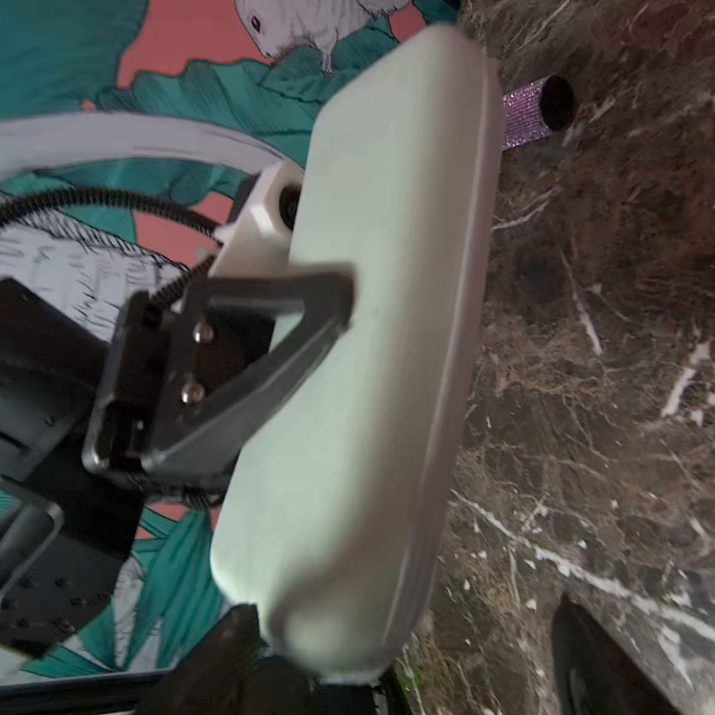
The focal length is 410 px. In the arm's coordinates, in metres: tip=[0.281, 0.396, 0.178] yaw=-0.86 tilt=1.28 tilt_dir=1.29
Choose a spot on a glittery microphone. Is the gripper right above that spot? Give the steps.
Glittery microphone: pixel (540, 105)
Where the gripper would land: (423, 617)
Gap right in the picture ~ -0.023 m, after correcting for the viewing angle (in raw pixels, the point is right of the landing spot)
Gap up in the picture ~ 0.302 m
Picture right, in the arm's axes = (cos(yaw), sin(yaw)) = (cos(-0.86), sin(-0.86)) = (0.652, -0.758)
Picture up, in the arm's axes = (-sin(yaw), cos(yaw)) = (0.758, 0.652)
Move = gap right * picture right + gap up * picture up = -0.023 * (0.652, -0.758) + 0.302 * (0.758, 0.652) = (0.214, 0.214) m
Goal = tip + move = (0.281, 0.396) + (0.214, 0.214) = (0.495, 0.610) m
Length of the move = sqrt(0.214**2 + 0.214**2) = 0.303 m
Lined up (within 0.02 m)? 0.303 >= 0.02, so no
